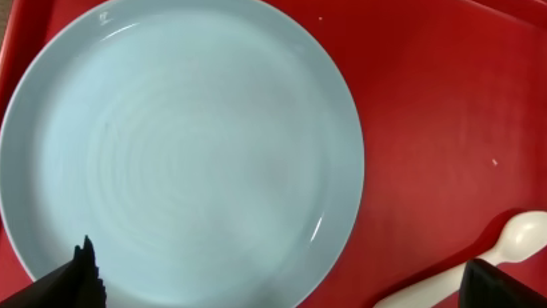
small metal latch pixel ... not in frame
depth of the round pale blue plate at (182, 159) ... 239 mm
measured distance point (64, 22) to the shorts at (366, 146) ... not in view
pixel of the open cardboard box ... no open cardboard box in view
